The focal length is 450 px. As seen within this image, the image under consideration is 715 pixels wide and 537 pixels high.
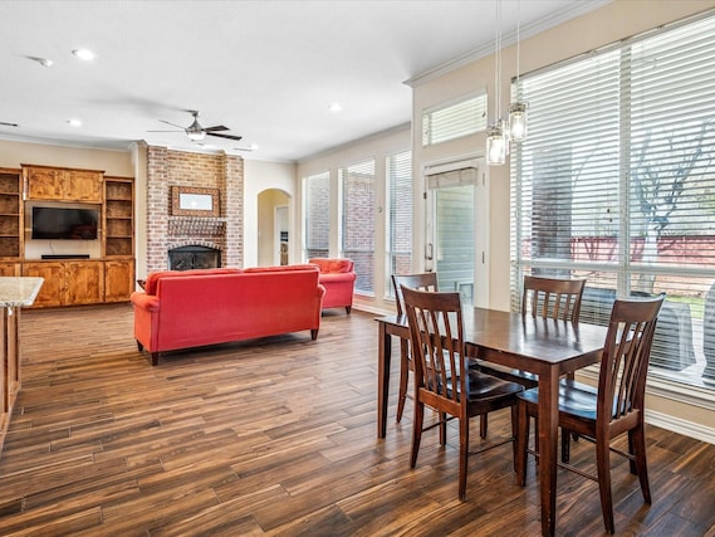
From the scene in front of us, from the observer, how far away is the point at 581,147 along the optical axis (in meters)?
3.46

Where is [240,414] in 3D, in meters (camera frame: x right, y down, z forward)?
(-0.80, 1.01, 3.15)

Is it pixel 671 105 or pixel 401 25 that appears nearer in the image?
pixel 671 105

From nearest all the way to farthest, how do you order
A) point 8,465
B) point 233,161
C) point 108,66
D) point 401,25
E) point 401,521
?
point 401,521 < point 8,465 < point 401,25 < point 108,66 < point 233,161

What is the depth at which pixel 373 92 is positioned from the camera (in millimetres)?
5415

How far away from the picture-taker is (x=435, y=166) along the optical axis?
4776mm

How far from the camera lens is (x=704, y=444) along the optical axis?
2.67m

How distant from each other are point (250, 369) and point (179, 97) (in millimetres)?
3574

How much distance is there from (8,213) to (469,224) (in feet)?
24.6

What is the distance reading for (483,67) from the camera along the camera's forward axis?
4.22 m

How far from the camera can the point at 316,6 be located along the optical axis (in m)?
3.48

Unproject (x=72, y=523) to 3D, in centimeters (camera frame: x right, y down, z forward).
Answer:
(-120, 108, 194)

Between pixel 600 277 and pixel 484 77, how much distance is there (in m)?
2.13

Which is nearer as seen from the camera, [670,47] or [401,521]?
[401,521]

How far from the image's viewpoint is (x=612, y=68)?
3.26 metres

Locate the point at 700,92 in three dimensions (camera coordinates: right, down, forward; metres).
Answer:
(2.16, -1.11, 2.80)

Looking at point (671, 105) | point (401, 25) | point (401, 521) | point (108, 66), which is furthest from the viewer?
point (108, 66)

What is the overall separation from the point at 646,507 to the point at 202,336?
3.88 metres

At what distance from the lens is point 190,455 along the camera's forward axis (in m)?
2.55

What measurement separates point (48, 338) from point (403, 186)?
5059mm

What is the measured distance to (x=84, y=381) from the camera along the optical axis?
3.84 meters

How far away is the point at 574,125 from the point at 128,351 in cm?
478
